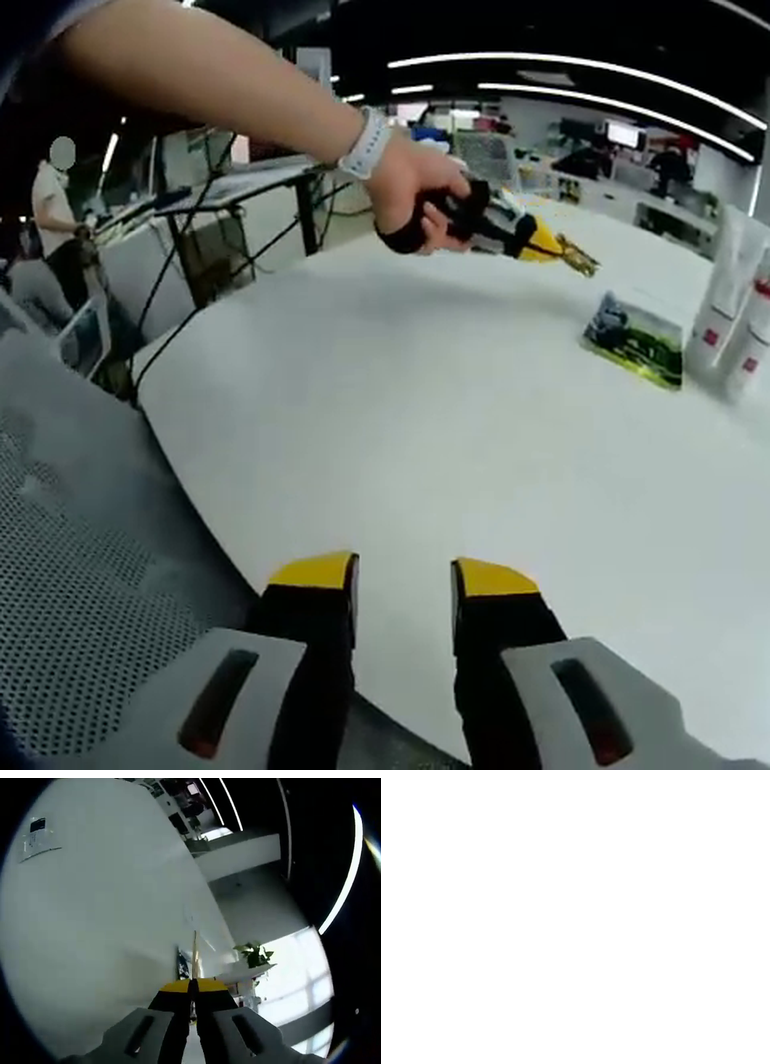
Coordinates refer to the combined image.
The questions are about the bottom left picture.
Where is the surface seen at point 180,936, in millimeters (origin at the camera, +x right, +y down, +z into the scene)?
(-25, 33, 262)

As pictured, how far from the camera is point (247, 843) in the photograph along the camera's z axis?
2072 mm

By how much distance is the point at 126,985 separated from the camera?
0.351ft

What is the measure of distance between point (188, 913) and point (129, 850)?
227mm

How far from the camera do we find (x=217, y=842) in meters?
2.37

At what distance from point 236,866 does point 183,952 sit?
2.79m

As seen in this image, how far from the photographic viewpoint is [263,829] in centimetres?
200.9

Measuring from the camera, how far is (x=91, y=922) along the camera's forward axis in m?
0.09

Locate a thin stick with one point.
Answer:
[194, 957]

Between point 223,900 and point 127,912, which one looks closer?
point 127,912

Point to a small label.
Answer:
[37,835]

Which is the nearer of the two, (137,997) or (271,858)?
(137,997)

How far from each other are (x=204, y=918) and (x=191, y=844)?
1540mm

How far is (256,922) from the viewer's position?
2.54 meters

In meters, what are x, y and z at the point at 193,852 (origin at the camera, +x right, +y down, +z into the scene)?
(0.006, -0.914, 1.507)

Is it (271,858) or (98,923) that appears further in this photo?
(271,858)

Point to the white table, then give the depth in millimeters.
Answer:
(89, 909), 93 millimeters

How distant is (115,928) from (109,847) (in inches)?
4.68

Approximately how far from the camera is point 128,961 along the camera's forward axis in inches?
4.85

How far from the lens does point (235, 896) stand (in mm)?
3090
